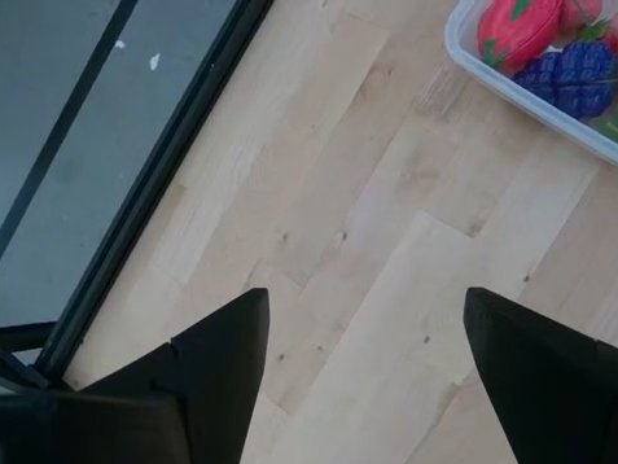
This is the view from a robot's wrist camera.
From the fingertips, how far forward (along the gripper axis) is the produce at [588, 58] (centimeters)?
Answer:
18.6cm
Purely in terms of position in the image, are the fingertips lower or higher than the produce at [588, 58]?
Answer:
lower
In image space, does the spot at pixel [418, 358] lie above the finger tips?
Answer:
no
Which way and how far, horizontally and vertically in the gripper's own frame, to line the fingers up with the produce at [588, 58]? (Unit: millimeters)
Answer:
right by 150mm and up by 72mm
